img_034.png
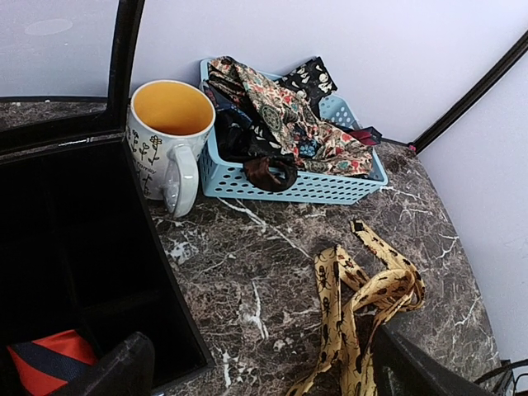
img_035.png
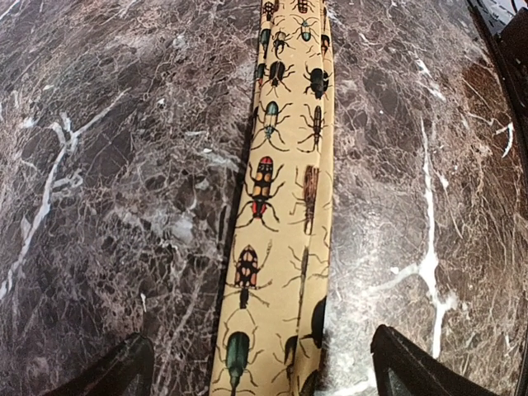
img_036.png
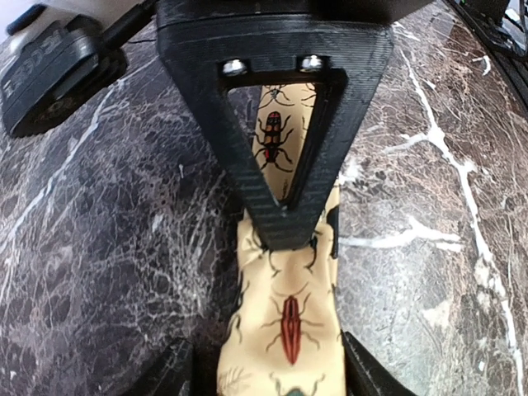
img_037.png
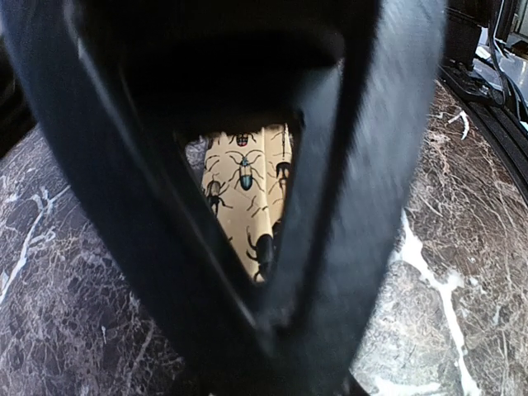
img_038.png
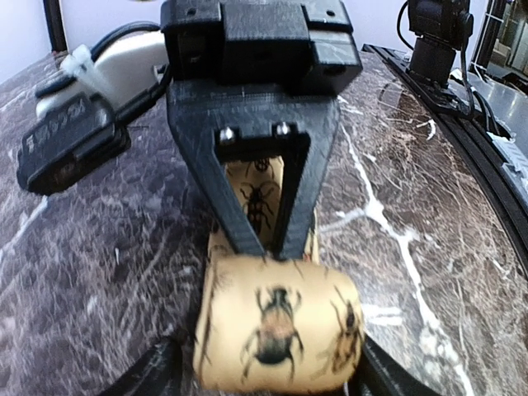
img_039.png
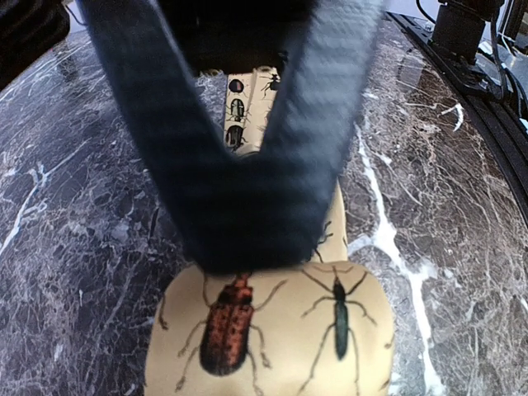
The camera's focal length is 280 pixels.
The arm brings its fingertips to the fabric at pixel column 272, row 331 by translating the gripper 0 millimeters right, 47 millimeters up and 30 millimeters back.
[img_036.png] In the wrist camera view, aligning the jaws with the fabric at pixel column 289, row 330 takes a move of 7 millimeters right and 21 millimeters up.
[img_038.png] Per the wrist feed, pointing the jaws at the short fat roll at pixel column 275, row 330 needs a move up.
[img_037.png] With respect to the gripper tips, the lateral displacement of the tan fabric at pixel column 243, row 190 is 9 millimeters left.
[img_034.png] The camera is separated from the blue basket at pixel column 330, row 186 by 395 millimeters.
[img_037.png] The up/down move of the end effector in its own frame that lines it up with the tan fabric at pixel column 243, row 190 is 35 millimeters up.
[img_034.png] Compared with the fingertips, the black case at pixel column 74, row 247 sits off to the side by 171 millimeters left.
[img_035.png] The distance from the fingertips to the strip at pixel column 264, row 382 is 26 millimeters.
